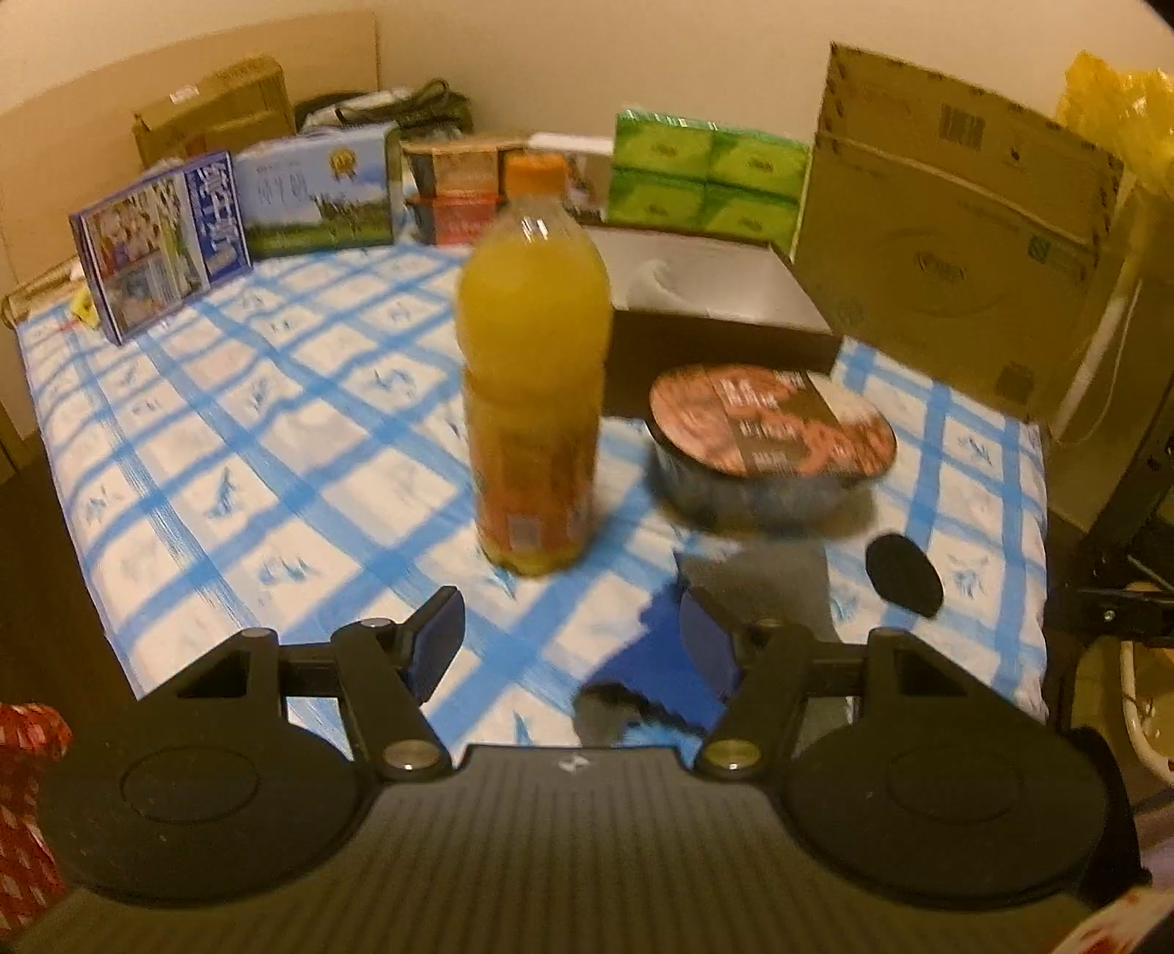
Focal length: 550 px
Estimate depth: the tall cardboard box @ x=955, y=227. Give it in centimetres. 50.7 cm
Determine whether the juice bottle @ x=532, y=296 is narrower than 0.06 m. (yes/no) no
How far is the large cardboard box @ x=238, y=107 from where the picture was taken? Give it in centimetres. 101.1 cm
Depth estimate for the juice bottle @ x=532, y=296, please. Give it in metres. 0.270 m
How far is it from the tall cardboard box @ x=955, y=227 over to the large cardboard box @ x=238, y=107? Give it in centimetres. 158.4 cm
